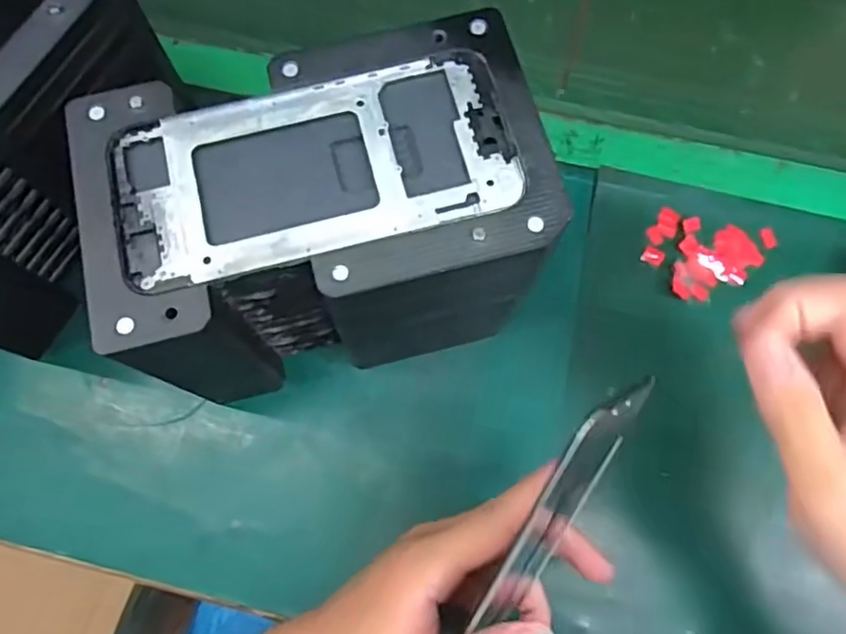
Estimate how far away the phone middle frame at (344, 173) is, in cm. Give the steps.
Edge pixels: (118, 217), (506, 126)
Actual size ~ 16.2 cm
Size in the image = sqrt((506 - 118)**2 + (217 - 126)**2) = 399 px
Focal length ~ 630 px
Distance from the camera = focal length * actual size / size in the image = 630 * 16.2 / 399 = 25.6 cm
